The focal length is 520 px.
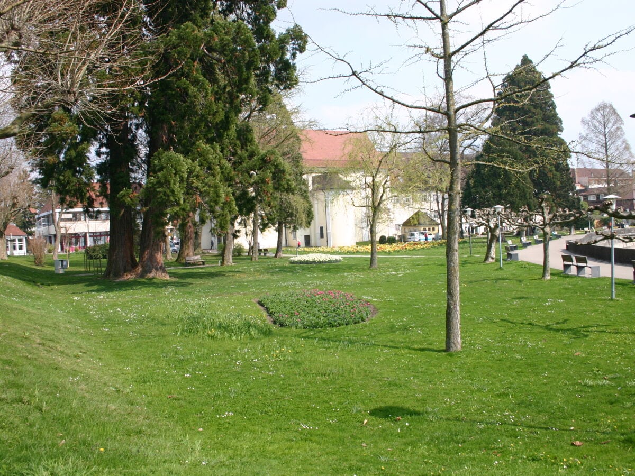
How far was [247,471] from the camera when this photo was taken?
487 cm

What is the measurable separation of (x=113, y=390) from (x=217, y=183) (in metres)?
15.6

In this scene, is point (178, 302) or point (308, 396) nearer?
point (308, 396)

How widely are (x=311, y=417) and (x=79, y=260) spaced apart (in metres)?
50.9

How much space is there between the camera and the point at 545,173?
5397cm

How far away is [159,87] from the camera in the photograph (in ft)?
74.7

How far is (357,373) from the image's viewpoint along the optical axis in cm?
884

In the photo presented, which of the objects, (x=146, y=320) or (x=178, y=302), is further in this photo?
(x=178, y=302)

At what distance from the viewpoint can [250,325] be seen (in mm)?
12641

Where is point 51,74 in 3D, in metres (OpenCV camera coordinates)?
(-6.44, -3.94, 12.56)

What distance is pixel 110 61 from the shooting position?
16828 millimetres

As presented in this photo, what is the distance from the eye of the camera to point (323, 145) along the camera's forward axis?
6844 centimetres

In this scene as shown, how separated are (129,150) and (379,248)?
95.9 ft

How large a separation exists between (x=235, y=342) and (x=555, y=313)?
26.2ft

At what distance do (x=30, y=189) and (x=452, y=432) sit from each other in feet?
150

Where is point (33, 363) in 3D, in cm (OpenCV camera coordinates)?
(-411, 182, 753)

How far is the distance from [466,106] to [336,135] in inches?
94.1

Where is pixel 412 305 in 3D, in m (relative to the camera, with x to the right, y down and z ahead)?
(2.88, 2.04, 15.76)

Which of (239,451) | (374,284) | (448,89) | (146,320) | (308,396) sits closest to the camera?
(239,451)

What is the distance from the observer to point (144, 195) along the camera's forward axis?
22.1 meters

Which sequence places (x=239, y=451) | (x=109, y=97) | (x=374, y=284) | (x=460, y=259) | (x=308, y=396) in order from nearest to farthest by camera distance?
(x=239, y=451)
(x=308, y=396)
(x=109, y=97)
(x=374, y=284)
(x=460, y=259)

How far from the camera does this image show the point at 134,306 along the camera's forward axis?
16609 millimetres
